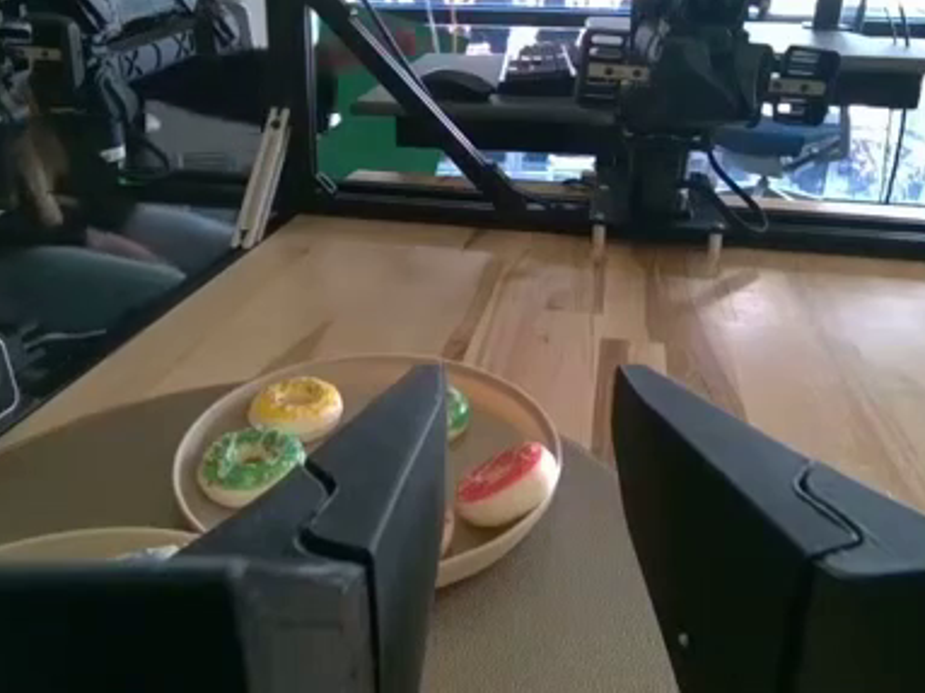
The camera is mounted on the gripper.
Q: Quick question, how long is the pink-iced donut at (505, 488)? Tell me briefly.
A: Somewhere around 4.8 cm.
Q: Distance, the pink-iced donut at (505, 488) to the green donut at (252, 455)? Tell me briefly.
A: Around 12.4 cm.
